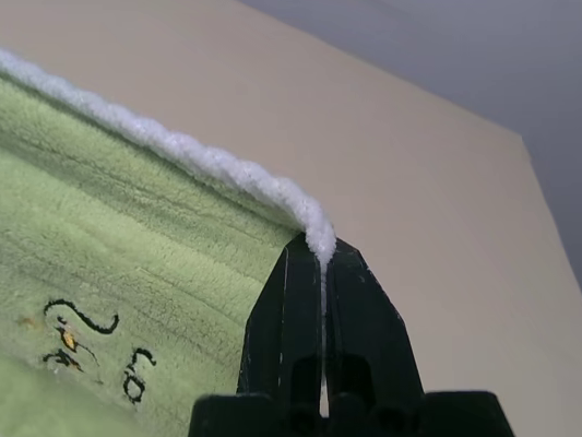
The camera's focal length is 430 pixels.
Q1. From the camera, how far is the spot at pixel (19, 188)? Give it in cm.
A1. Roughly 17.0 cm.

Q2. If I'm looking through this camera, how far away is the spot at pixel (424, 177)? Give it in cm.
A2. Roughly 62.4 cm.

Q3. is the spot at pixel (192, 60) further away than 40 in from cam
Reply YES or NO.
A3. NO.

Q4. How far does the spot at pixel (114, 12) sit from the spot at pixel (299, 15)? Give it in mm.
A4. Roughly 611 mm.

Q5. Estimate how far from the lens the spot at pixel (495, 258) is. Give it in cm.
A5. Roughly 53.8 cm.

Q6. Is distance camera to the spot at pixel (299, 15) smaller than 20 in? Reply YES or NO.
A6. NO.

